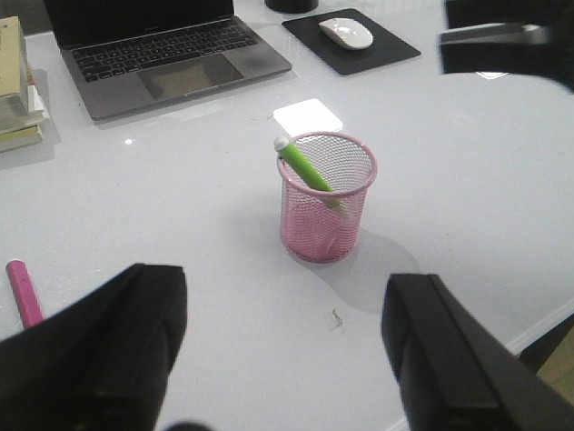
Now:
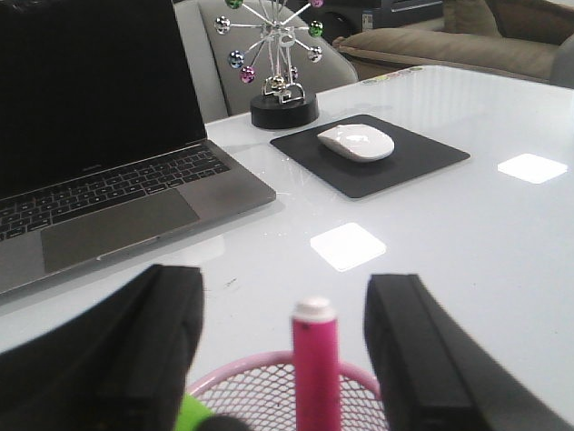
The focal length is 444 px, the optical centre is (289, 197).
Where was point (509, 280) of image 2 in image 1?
[424, 129]
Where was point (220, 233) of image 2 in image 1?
[257, 88]
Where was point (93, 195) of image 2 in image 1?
[162, 51]
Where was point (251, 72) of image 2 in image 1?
out of view
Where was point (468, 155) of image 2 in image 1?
[419, 53]
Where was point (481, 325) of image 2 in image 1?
[404, 149]
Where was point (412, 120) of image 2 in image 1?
[387, 19]
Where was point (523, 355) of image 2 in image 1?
[420, 161]
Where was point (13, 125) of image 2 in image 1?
out of view
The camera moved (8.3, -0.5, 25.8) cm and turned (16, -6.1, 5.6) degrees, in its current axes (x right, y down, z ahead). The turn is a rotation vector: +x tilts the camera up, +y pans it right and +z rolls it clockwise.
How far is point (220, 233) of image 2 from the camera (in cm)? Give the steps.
Same point in image 1: (257, 88)
Lens distortion: small
With the camera's turn undone = (257, 88) rotated by (-16, 6.1, -5.6) degrees = (301, 215)
Parallax in x = 301 - 220 = 81 px
Pixels from centre = 301 - 289 = 12 px
Depth = (focal length * move right - pixels from centre * move ahead) / parallax = (444 * 8.3 - 12 * 25.8) / 81 = (3685.2 - 309.6) / 81 = 3375.6 / 81 = 41.7 cm
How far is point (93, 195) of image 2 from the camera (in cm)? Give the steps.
Same point in image 1: (162, 51)
Lens distortion: small
With the camera's turn undone = (162, 51) rotated by (-16, 6.1, -5.6) degrees = (210, 191)
Parallax in x = 210 - 93 = 117 px
Pixels from centre = 210 - 289 = -79 px
Depth = (focal length * move right - pixels from centre * move ahead) / parallax = (444 * 8.3 - (-79) * 25.8) / 117 = (3685.2 - (-2038.2)) / 117 = 5723.4 / 117 = 48.9 cm
